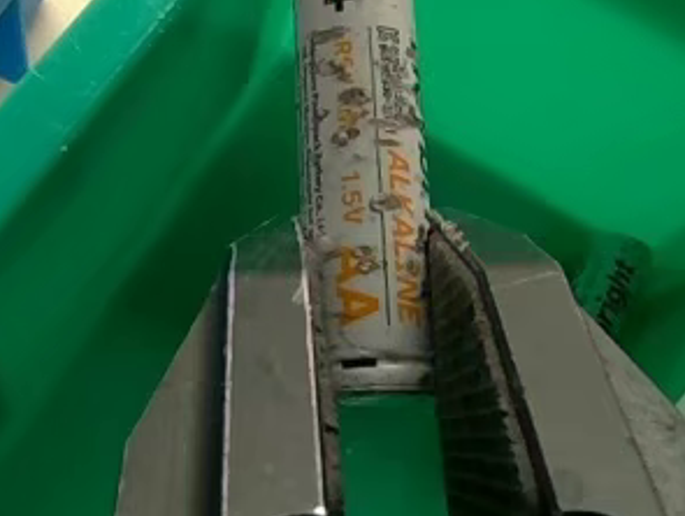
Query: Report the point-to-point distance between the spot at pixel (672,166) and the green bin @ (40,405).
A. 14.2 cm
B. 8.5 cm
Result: A
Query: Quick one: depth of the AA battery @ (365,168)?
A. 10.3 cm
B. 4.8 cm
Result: A
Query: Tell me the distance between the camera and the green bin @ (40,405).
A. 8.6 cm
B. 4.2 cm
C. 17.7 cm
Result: C
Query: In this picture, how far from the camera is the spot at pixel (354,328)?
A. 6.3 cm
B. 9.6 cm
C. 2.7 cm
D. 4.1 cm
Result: B
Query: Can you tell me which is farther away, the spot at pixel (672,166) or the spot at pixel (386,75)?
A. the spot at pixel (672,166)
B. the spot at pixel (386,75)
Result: A
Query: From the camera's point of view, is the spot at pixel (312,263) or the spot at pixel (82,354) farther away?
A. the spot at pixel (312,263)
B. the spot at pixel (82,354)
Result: B
